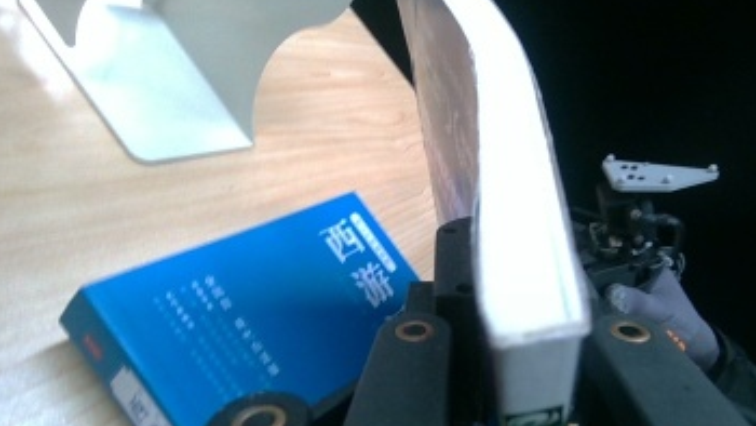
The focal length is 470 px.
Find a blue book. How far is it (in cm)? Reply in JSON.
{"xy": [249, 305], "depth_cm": 22.6}
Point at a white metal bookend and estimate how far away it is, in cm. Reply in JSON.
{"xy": [193, 70], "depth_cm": 34.5}
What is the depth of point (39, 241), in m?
0.220
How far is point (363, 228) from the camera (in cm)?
31.1
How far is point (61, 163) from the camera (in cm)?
24.6
